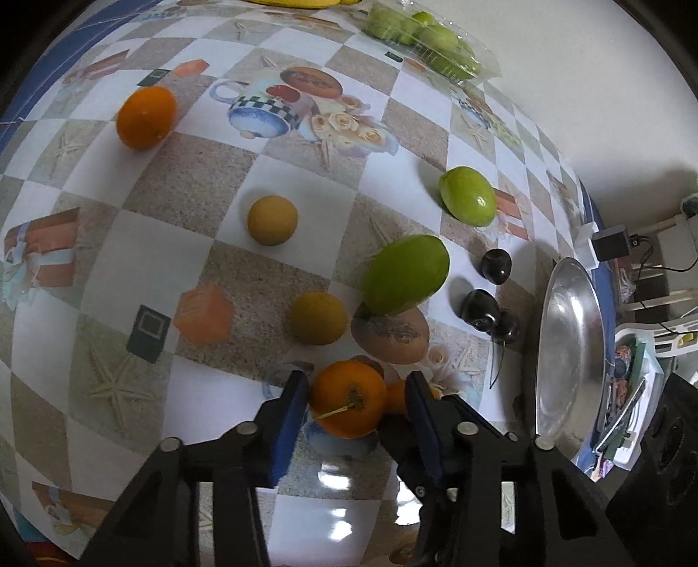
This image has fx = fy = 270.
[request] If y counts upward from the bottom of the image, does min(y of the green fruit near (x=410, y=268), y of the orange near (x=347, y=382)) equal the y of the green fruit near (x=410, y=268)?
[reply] No
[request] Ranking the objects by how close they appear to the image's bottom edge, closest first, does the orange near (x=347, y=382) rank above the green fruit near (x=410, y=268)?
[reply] Yes
